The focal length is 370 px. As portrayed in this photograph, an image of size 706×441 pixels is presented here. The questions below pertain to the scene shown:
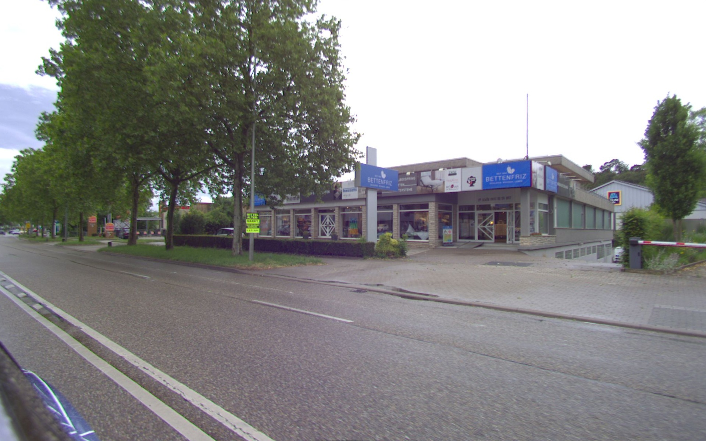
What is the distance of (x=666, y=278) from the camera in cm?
1062

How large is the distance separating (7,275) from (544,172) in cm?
2614

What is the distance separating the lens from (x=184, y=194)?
32.7 metres

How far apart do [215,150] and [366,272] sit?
10.7 meters

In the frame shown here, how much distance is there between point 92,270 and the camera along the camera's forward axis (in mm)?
14872

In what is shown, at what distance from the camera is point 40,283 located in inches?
413

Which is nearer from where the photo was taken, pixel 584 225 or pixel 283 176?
pixel 283 176

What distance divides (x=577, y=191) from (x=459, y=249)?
1397cm

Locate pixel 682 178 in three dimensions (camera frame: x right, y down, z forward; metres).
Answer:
(13.23, -1.58, 14.48)

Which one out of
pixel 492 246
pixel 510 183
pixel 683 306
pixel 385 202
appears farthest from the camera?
pixel 385 202

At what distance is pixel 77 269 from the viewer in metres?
15.5

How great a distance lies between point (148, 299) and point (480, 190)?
18695 millimetres

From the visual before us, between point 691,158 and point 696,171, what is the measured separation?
0.57 metres

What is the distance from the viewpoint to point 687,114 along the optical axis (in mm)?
14763

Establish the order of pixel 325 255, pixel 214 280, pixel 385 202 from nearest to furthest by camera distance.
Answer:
pixel 214 280 → pixel 325 255 → pixel 385 202

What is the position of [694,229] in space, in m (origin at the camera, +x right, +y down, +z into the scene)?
(20.69, 0.61, 21.92)

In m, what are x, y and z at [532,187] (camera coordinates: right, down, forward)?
(10.41, -1.75, 20.67)

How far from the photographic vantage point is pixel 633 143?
1903 cm

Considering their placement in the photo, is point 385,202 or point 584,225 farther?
point 584,225

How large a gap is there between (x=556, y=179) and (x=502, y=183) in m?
5.29

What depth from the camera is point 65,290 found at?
9.20m

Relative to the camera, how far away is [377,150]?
20.3 metres

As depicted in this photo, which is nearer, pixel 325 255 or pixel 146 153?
pixel 146 153
